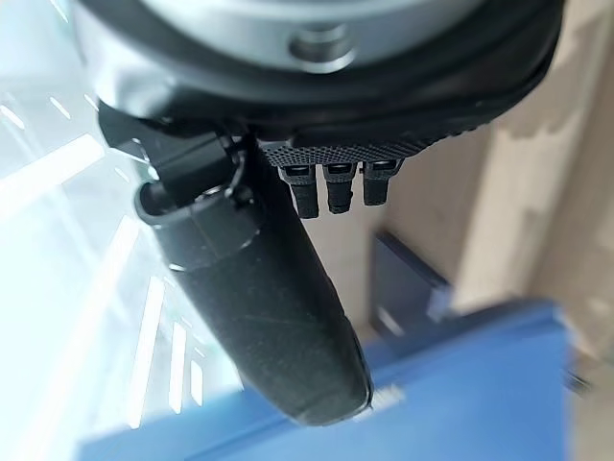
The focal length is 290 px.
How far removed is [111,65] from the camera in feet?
0.154

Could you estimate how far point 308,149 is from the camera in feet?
0.245

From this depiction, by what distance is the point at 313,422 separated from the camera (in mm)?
90

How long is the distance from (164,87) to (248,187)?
2.1cm

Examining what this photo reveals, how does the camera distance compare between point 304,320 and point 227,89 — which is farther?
point 304,320

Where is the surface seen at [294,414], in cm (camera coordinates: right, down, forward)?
(-0.4, 5.2, 8.7)

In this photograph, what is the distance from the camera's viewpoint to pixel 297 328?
71mm

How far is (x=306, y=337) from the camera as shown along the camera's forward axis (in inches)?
2.87

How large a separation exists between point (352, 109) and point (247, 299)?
0.146ft

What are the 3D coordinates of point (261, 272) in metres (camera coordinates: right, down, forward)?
(-0.010, 0.007, 0.063)

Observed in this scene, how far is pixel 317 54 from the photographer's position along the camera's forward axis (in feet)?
0.151

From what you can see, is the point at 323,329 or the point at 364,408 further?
the point at 364,408

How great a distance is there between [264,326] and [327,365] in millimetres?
23

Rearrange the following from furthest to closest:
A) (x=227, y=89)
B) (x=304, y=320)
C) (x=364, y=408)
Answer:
1. (x=364, y=408)
2. (x=304, y=320)
3. (x=227, y=89)

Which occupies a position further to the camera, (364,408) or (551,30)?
(364,408)

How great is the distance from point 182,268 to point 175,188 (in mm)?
17

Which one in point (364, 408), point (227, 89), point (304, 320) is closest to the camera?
point (227, 89)

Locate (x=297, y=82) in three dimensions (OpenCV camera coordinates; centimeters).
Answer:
(-0.1, -2.7, 4.9)

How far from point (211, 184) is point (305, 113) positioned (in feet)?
0.074

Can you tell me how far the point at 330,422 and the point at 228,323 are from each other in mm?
52

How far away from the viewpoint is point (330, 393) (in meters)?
0.083

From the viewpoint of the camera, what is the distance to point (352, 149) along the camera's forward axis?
0.080 m

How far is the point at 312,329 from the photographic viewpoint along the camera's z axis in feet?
0.239
